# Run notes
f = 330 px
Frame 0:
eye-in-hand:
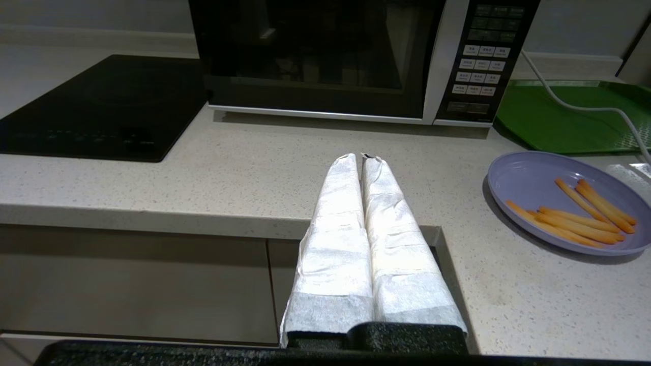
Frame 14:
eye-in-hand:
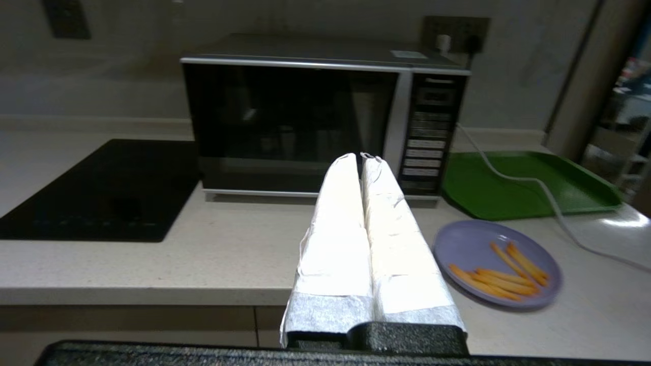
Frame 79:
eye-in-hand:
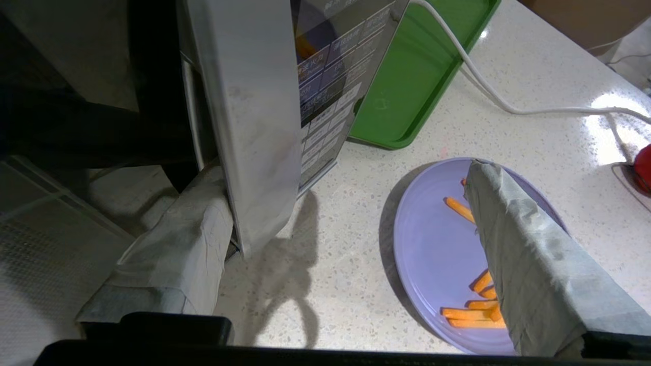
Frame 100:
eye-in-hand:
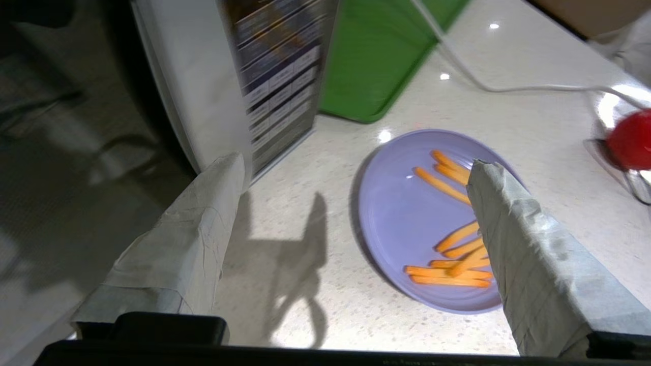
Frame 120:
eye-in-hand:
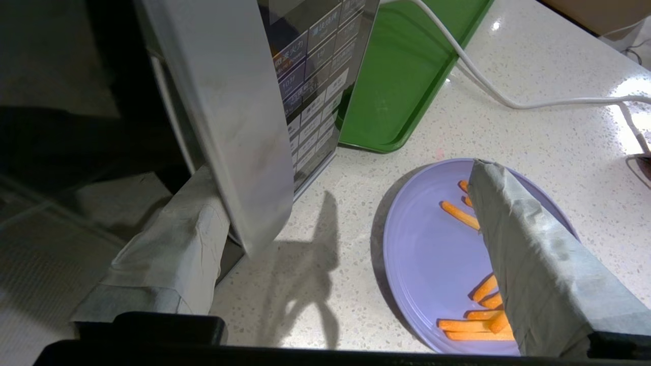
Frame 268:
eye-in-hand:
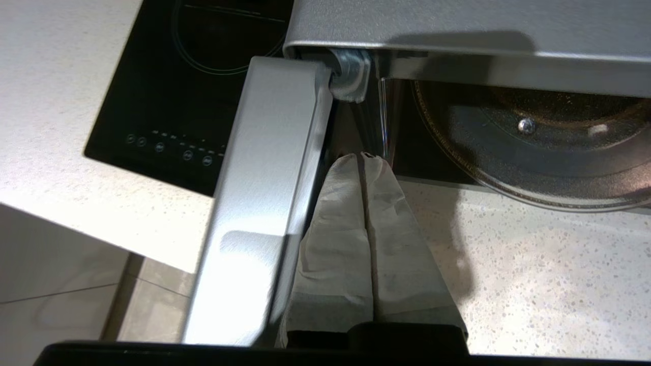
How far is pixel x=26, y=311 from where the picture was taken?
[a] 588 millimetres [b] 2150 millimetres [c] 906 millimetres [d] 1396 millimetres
c
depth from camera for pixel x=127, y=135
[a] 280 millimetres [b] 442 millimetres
b
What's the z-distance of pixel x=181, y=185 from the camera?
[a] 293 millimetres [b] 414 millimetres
b
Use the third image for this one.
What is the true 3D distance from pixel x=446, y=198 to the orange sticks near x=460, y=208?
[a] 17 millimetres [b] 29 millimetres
a
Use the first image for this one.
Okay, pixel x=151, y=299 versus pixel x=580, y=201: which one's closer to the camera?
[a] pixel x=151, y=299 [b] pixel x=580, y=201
b
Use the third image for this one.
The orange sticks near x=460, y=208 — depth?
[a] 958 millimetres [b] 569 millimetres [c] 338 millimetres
c
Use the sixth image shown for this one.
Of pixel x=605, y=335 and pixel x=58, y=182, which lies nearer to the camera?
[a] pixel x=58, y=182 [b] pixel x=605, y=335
b
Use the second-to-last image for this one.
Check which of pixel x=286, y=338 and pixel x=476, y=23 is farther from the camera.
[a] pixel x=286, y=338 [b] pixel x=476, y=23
b
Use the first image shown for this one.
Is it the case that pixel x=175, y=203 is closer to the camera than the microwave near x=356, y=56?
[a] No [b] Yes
b
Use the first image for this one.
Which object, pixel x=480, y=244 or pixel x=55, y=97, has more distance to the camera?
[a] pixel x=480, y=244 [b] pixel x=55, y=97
b
